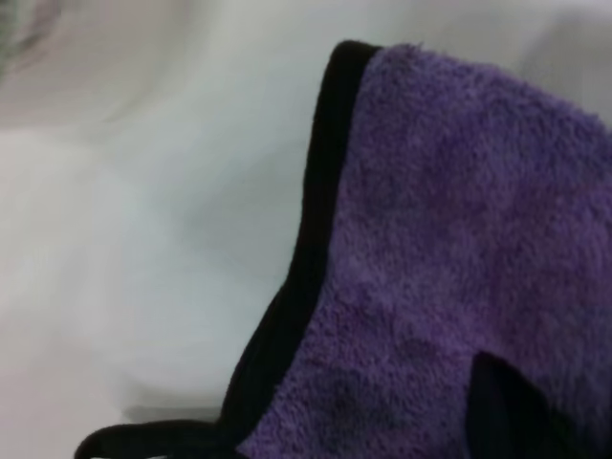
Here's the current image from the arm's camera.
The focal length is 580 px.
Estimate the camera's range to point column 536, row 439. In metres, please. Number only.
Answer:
0.092
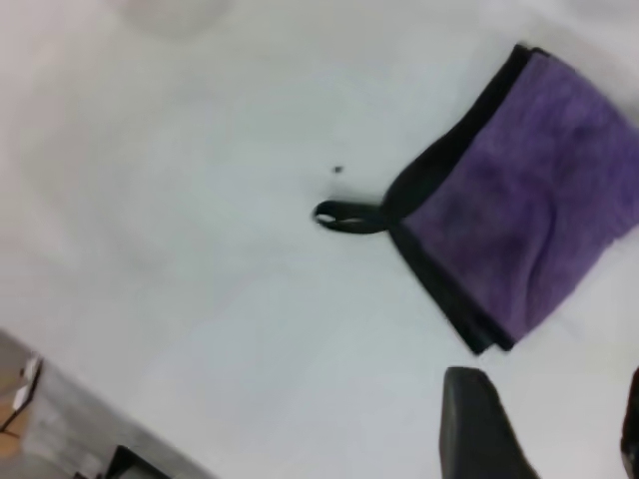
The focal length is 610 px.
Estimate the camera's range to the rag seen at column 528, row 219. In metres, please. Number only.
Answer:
0.283
